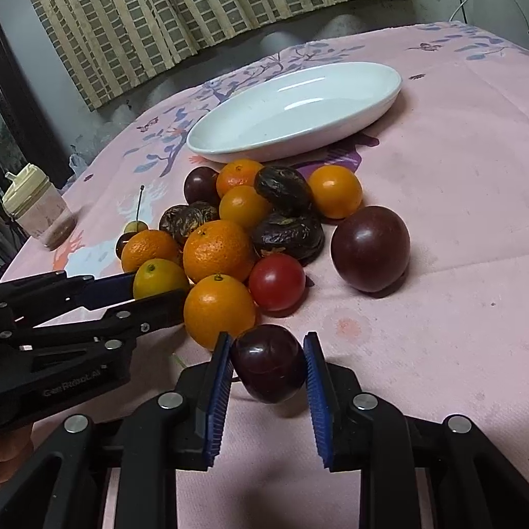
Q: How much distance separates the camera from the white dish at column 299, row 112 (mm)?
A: About 360 mm.
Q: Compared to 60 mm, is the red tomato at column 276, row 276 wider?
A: Nope.
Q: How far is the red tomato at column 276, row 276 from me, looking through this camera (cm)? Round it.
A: About 16 cm.
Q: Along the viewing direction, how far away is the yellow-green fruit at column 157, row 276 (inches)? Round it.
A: About 7 in.
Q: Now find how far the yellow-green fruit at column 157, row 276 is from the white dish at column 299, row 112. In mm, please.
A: About 285 mm.
